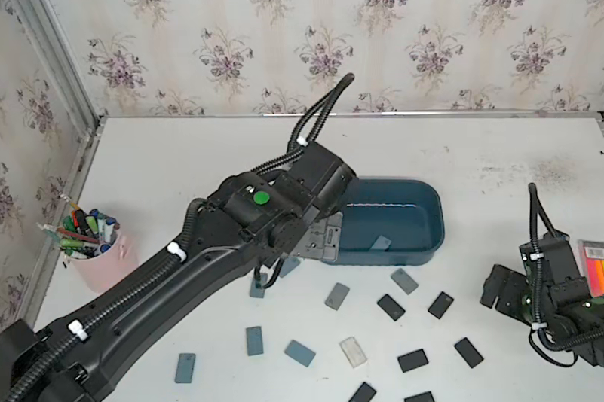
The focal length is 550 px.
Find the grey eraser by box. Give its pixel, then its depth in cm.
(403, 281), 96.4 cm
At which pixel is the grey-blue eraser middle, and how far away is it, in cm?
(301, 354), 88.1 cm
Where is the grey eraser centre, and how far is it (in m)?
(338, 292), 0.950 m
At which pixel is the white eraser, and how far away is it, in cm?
(350, 347), 88.5 cm
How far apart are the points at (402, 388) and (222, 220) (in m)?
0.497
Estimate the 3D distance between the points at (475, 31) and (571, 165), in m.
0.340
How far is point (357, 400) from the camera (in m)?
0.830
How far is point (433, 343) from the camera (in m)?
0.892
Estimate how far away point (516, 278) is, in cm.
81.1
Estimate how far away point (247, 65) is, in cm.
115.8
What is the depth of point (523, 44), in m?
1.148
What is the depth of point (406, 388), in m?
0.853
